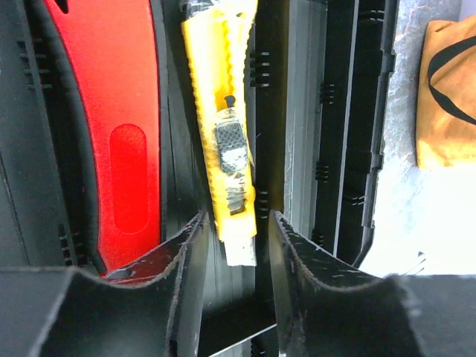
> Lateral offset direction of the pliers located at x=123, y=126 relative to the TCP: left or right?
Going by the photo, left.
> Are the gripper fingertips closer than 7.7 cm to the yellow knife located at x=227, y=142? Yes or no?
Yes
